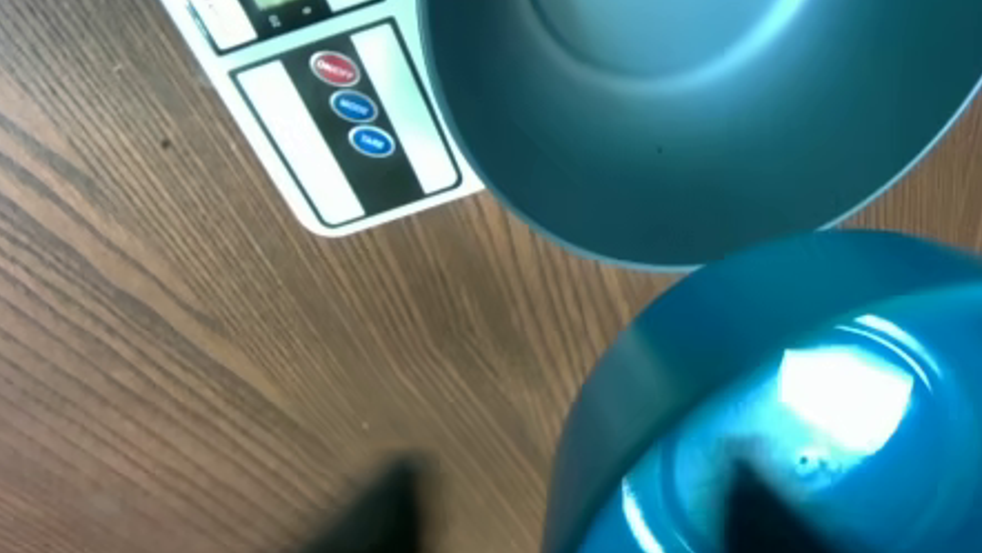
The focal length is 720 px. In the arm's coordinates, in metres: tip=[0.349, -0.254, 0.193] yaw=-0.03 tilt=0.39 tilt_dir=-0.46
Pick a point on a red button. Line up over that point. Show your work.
Red button: pixel (332, 65)
Where the gripper would land: (387, 33)
Error right in the image ≈ -0.019 m
Error up in the image ≈ -0.010 m
Image right, in the arm's axes = (cos(yaw), sin(yaw)) = (cos(-0.03), sin(-0.03)) = (1.000, -0.030)
Image up, in the arm's axes = (-sin(yaw), cos(yaw)) = (0.030, 1.000)
Move = error right × image right + error up × image up = -0.019 × (1.000, -0.030) + (-0.010) × (0.030, 1.000) = (-0.019, -0.009) m
Goal = tip + move = (0.349, -0.254) + (-0.019, -0.009) = (0.330, -0.263) m
Length of the move = √((-0.019)² + (-0.009)²) = 0.021 m
Already lined up (within 0.02 m)? 0.021 ≥ 0.02, so no
